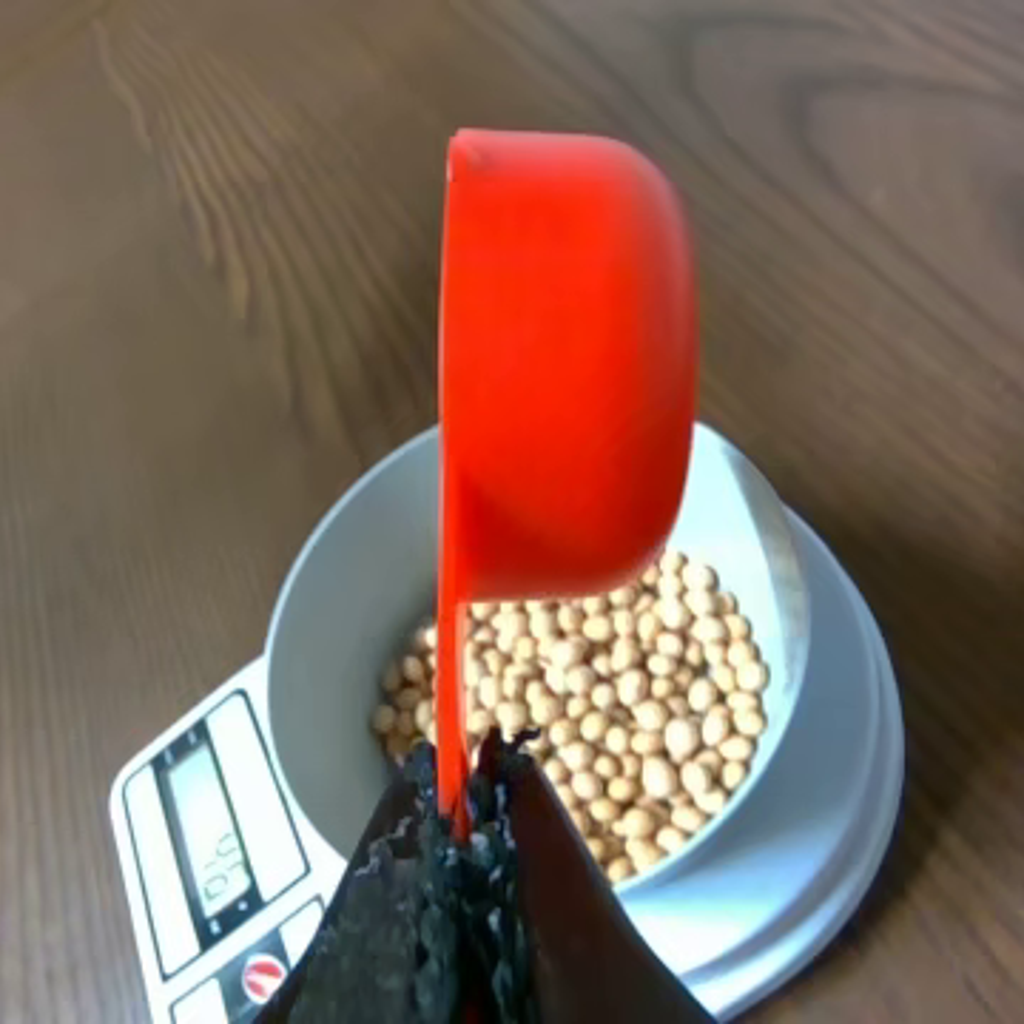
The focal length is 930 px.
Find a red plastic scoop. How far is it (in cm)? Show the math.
Location: (567, 331)
Opposite edges: (441, 480), (682, 482)
Size in pixels = sqrt((682 - 441)^2 + (482 - 480)^2) = 241 px
True size ≈ 2.7 cm
Distance from the camera = focal length * true size / size in pixels = 930 * 2.7 / 241 = 10.4 cm
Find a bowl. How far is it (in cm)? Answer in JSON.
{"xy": [356, 595], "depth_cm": 23.7}
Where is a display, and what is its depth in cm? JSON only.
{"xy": [211, 843], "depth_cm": 27.5}
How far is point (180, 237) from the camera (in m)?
0.521
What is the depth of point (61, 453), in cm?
45.1
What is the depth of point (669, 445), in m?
0.100
